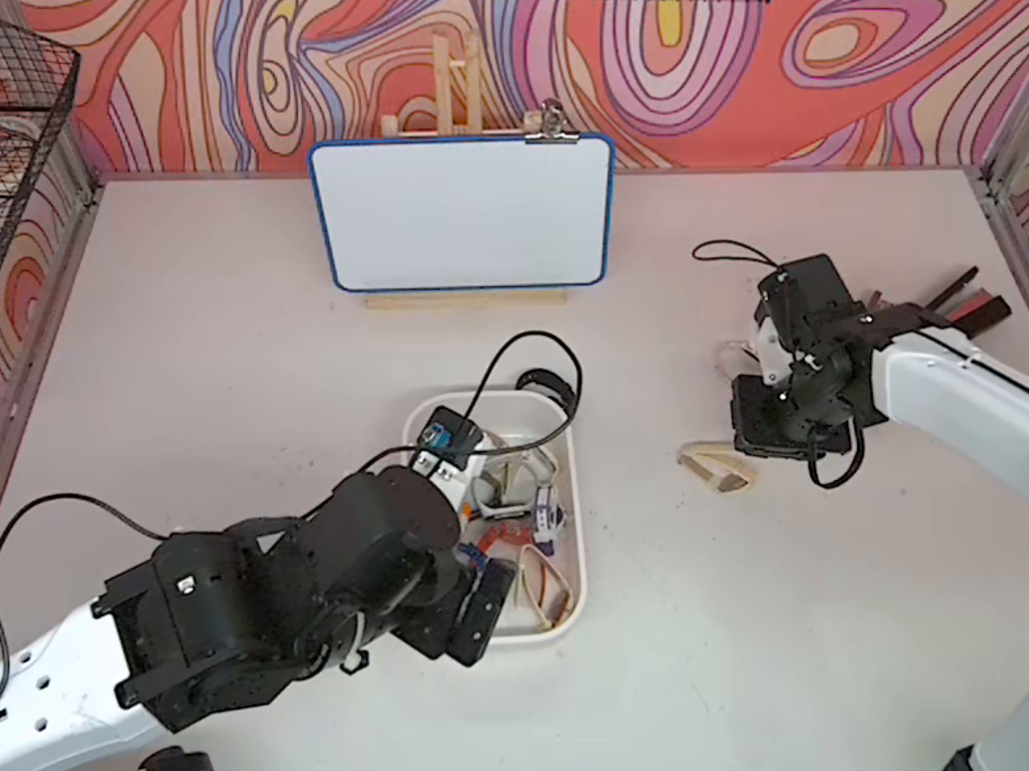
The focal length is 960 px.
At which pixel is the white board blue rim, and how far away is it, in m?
(428, 211), 0.985 m
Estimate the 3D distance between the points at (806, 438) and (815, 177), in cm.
53.6
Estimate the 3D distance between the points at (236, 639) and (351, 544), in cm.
7.0
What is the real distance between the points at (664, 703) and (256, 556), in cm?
46.6
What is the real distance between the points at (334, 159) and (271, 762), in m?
0.56
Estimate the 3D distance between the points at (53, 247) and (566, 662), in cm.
80.9
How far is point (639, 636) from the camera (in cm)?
86.5
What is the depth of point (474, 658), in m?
0.62
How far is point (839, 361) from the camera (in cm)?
68.3
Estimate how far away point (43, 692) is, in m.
0.44
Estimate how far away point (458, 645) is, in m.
0.62
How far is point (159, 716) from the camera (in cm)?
45.9
